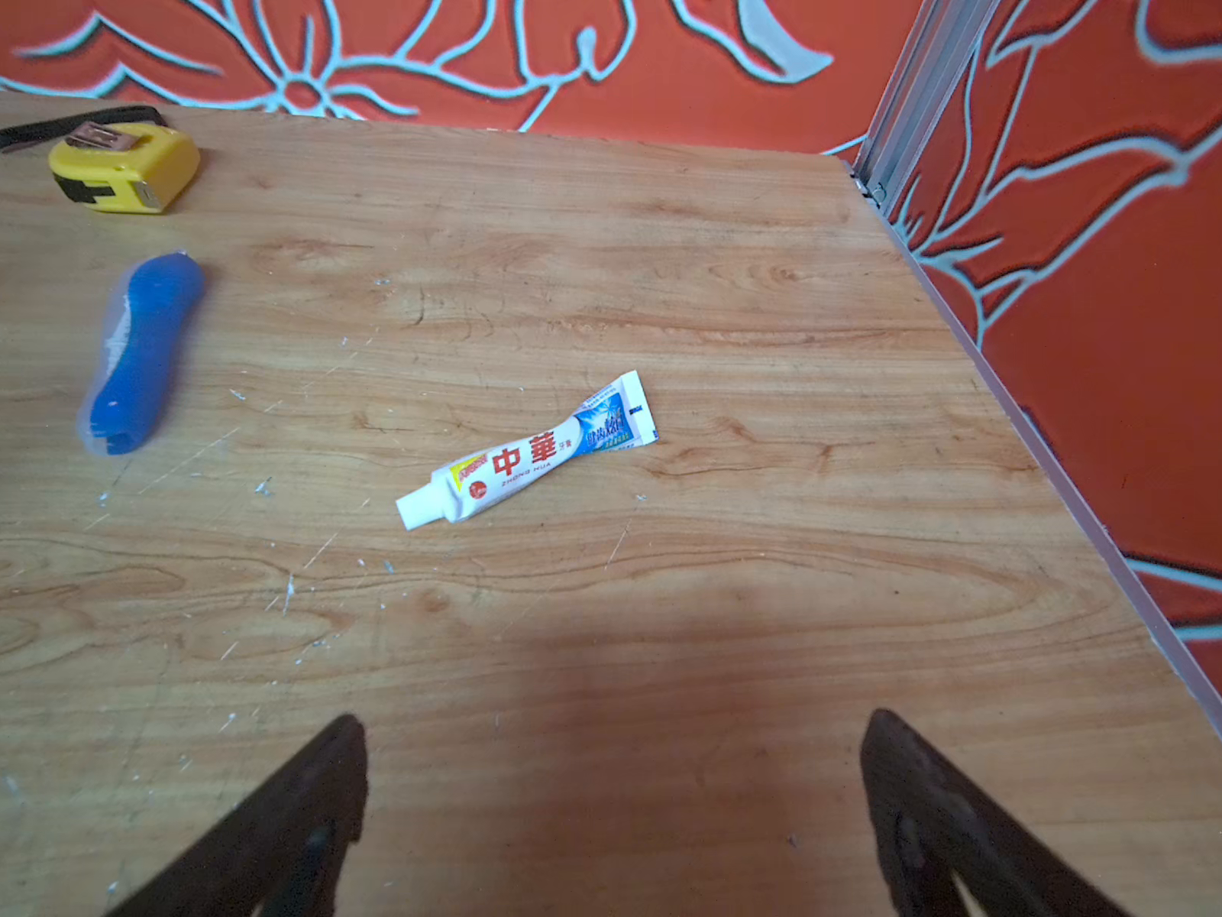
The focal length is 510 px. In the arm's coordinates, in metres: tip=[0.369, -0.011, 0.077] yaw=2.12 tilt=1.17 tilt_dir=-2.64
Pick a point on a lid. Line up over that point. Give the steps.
Lid: at (420, 507)
Going straight down, the gripper lands at: (594, 798)
Offset right in the image ≈ -0.064 m
Offset up in the image ≈ 0.076 m
Image right, in the arm's axes = (cos(yaw), sin(yaw)) = (cos(2.12), sin(2.12)) = (-0.522, 0.853)
Image up, in the arm's axes = (-sin(yaw), cos(yaw)) = (-0.853, -0.522)
Move = offset right · image right + offset up · image up = -0.064 · (-0.522, 0.853) + 0.076 · (-0.853, -0.522) = (-0.031, -0.094) m
Target = tip + move = (0.369, -0.011) + (-0.031, -0.094) = (0.338, -0.105) m
Distance to move = √((-0.031)² + (-0.094)²) = 0.099 m
Lined up before moving (within 0.02 m)? 0.099 ≥ 0.02, so no
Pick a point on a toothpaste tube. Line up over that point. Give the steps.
Toothpaste tube: at (609, 425)
Going straight down, the gripper lands at: (594, 798)
Offset right in the image ≈ 0.001 m
Offset up in the image ≈ 0.116 m
Image right, in the arm's axes = (cos(yaw), sin(yaw)) = (cos(2.12), sin(2.12)) = (-0.522, 0.853)
Image up, in the arm's axes = (-sin(yaw), cos(yaw)) = (-0.853, -0.522)
Move = offset right · image right + offset up · image up = 0.001 · (-0.522, 0.853) + 0.116 · (-0.853, -0.522) = (-0.099, -0.060) m
Target = tip + move = (0.369, -0.011) + (-0.099, -0.060) = (0.270, -0.071) m
Distance to move = √((-0.099)² + (-0.060)²) = 0.116 m
Lined up before moving (within 0.02 m)? 0.116 ≥ 0.02, so no
